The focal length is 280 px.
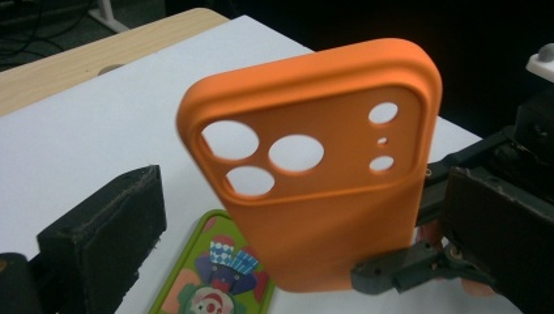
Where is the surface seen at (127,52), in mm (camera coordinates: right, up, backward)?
(-215, 150, -405)

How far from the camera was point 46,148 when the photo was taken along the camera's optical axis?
0.851 ft

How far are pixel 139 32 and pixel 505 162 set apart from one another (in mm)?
490

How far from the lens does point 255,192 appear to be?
0.275 m

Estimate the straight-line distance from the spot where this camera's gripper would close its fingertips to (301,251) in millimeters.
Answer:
41

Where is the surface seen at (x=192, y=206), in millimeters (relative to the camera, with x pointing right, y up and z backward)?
(-75, -43, -253)

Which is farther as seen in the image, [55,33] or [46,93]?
[55,33]

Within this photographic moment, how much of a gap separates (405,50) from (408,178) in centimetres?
4.3

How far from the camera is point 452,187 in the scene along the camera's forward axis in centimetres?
8.0

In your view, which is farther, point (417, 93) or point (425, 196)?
point (425, 196)

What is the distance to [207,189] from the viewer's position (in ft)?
0.875

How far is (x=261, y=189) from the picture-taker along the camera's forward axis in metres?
0.279

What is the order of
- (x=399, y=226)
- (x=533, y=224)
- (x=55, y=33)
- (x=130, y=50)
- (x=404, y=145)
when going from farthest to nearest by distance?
(x=55, y=33), (x=130, y=50), (x=399, y=226), (x=404, y=145), (x=533, y=224)

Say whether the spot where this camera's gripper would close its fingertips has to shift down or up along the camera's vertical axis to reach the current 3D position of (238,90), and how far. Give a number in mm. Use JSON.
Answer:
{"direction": "up", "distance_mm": 24}

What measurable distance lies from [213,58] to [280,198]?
0.346 m

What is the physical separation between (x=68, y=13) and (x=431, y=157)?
1.953 meters

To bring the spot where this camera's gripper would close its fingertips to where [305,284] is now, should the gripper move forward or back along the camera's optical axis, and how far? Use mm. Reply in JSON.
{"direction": "forward", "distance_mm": 48}

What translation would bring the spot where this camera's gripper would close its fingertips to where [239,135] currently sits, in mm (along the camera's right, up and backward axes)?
(-51, 32, -204)

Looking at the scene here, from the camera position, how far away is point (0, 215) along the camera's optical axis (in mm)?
216

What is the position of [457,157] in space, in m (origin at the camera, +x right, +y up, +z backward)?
(0.104, 0.000, -0.162)

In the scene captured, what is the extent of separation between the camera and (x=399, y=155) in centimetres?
8.6

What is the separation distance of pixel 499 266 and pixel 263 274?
174 mm

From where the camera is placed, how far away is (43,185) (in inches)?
9.35

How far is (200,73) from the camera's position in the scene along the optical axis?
37.0cm

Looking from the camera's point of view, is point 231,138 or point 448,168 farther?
point 231,138

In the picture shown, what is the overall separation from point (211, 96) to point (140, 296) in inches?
7.44

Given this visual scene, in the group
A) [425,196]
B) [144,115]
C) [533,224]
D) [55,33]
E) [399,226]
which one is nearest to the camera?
[533,224]
